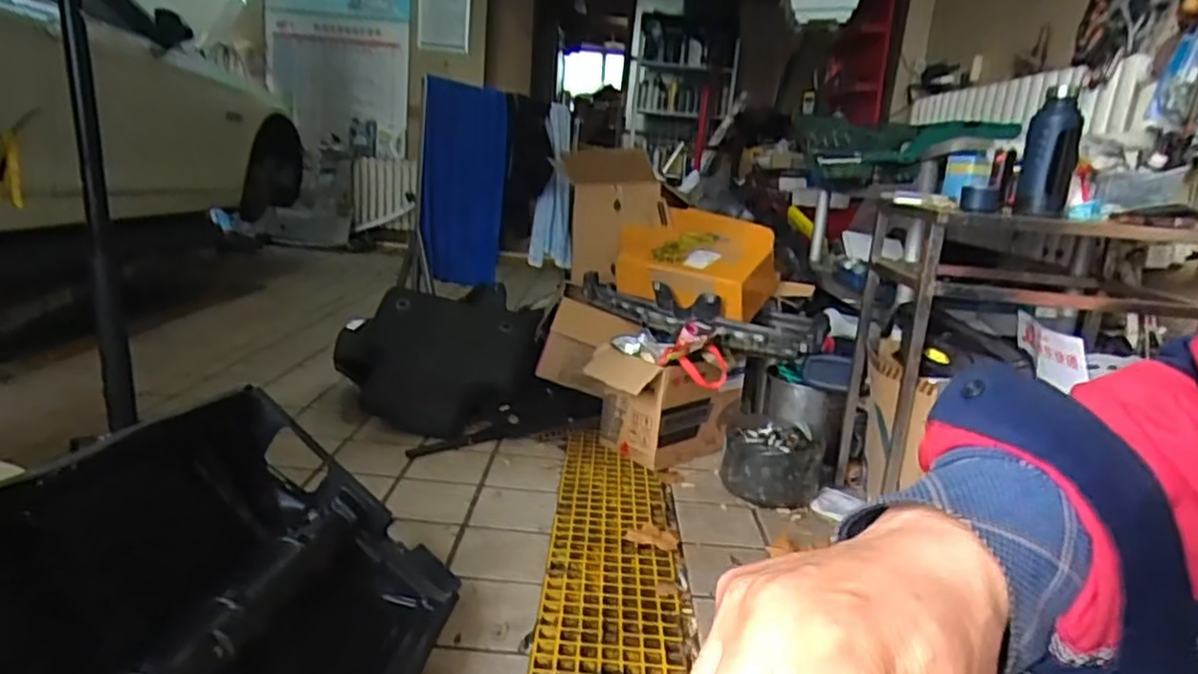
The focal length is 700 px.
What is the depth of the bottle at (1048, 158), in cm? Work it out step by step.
Edges: (1064, 84), (1038, 215)
Physical size ≈ 28.2 cm
Apparent size = √((1064 − 1038)² + (215 − 84)²) = 134 px
Depth = focal length × physical size / apparent size = 700 × 28.2 / 134 = 147.3 cm
